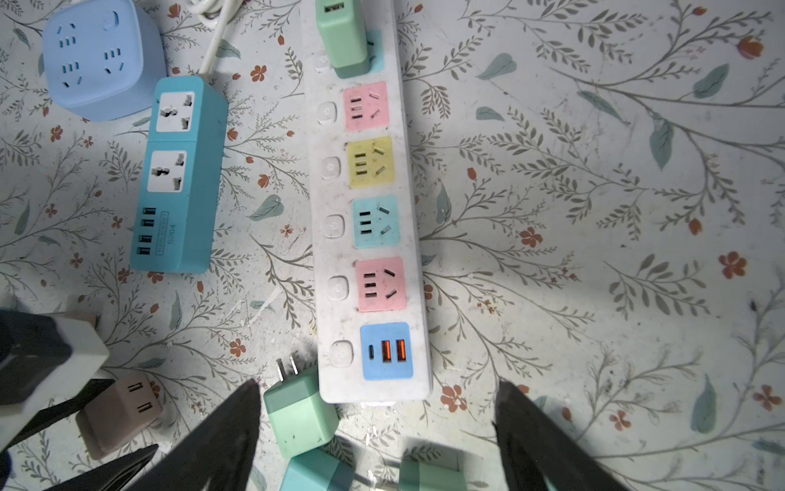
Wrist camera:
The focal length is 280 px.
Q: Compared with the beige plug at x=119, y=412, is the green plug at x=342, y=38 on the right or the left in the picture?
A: right
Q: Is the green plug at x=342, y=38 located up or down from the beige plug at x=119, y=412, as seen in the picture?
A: up
